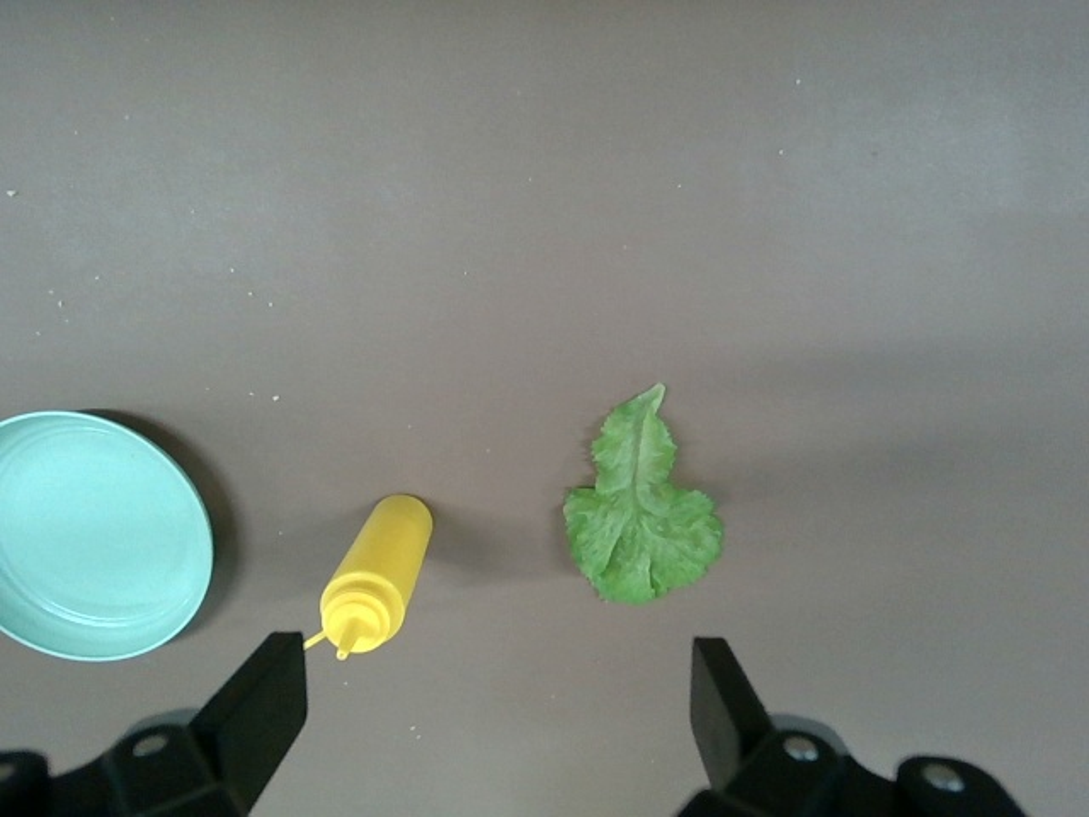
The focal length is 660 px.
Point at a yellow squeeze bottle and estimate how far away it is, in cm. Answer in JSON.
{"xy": [368, 591], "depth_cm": 36.1}
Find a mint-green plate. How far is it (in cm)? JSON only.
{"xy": [104, 519], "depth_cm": 50.0}
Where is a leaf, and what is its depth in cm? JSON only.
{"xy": [644, 537], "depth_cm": 49.8}
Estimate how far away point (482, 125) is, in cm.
44.3
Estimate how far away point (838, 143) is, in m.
0.445
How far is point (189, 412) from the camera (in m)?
0.487
